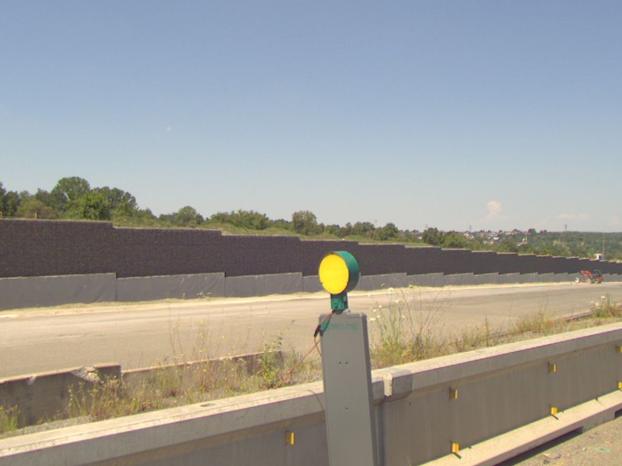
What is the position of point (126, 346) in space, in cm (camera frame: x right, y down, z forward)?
(-529, 314, 1867)

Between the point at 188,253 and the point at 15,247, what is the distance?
42.9 ft

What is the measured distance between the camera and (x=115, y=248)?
1576 inches

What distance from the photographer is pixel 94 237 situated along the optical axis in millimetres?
38742

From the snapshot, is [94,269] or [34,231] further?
[94,269]

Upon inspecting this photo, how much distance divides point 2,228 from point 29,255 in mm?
2119

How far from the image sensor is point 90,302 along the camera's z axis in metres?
38.1

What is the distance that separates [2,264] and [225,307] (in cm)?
1188

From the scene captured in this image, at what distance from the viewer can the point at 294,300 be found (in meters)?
42.4

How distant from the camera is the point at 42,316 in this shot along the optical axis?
28677 millimetres

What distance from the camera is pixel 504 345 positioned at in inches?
406

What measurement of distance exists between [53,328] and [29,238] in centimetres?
1336

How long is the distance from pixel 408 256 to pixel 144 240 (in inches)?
1510

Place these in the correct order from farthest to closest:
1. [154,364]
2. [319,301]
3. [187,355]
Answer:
[319,301], [187,355], [154,364]

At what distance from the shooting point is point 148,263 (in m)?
42.3

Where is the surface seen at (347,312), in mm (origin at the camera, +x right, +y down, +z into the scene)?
(1718, 3721, 32357)

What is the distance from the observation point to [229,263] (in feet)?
160

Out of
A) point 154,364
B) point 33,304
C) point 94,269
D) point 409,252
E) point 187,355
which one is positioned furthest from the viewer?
point 409,252

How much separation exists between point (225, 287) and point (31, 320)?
72.5ft

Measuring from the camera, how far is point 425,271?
251 feet

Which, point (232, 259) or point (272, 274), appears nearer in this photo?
point (232, 259)

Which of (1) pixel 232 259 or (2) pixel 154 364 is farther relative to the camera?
(1) pixel 232 259

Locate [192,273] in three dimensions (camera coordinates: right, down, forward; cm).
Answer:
(-816, 265, 4530)
